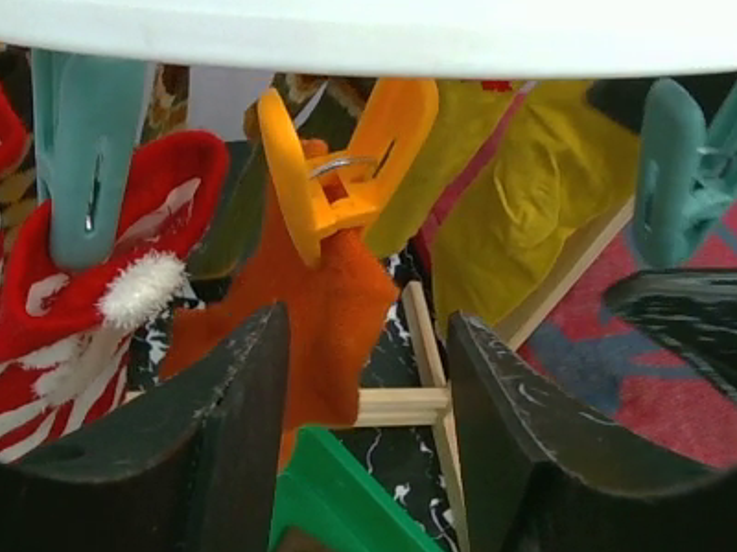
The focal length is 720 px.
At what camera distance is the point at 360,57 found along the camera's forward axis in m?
0.088

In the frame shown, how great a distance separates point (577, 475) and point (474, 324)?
0.067 meters

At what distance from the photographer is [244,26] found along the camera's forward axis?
0.086m

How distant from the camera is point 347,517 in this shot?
55.2 cm

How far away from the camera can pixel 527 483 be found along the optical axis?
0.239ft

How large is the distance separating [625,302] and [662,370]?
0.441 m

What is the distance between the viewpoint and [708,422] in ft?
1.741

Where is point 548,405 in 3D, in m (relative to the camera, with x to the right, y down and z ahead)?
(0.023, 0.017, 0.093)

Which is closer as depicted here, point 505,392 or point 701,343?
point 505,392

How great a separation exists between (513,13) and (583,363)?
1.733ft

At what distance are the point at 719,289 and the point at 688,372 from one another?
1.465 ft

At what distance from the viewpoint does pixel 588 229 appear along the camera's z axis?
1.470 ft

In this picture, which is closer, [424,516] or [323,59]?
[323,59]

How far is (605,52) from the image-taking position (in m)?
0.091

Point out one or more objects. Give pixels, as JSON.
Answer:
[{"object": "orange clip", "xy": [343, 164]}, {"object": "orange sock", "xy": [325, 311]}]

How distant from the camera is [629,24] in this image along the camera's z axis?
89 millimetres

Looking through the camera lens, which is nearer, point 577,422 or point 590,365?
point 577,422

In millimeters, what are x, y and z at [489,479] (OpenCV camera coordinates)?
(16, 27, 96)
